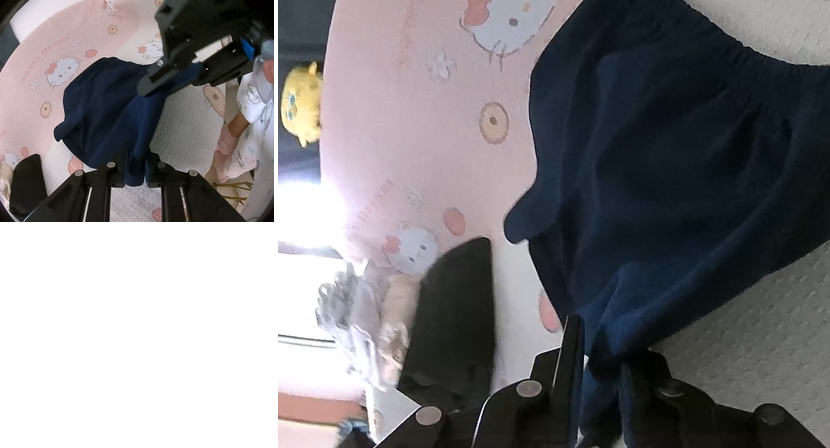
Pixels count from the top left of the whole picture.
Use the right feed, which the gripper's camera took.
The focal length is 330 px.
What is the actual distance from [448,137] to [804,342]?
58.4cm

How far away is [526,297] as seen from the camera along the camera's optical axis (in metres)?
0.371

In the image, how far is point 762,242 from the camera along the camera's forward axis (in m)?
0.100

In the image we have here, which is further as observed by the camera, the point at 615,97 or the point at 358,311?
the point at 358,311

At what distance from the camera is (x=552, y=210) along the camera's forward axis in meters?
0.274

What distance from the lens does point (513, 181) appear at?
457 mm

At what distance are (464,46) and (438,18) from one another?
0.079 m

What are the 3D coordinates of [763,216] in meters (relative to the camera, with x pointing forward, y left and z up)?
(0.102, -0.075, 0.003)

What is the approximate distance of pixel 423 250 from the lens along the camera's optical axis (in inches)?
29.86

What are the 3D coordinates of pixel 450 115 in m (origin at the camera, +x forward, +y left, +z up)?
(0.534, 0.186, 0.190)

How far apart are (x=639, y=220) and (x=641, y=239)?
11mm

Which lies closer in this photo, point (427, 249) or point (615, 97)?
point (615, 97)

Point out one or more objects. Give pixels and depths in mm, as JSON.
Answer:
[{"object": "shorts", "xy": [695, 147], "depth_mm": 157}, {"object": "black garment", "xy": [452, 316], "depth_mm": 469}]

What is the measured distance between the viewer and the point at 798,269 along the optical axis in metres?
0.116

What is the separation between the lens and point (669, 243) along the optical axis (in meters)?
0.164

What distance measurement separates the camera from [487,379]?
17.71 inches

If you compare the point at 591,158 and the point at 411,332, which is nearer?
the point at 591,158

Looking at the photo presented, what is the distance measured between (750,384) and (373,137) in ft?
2.360
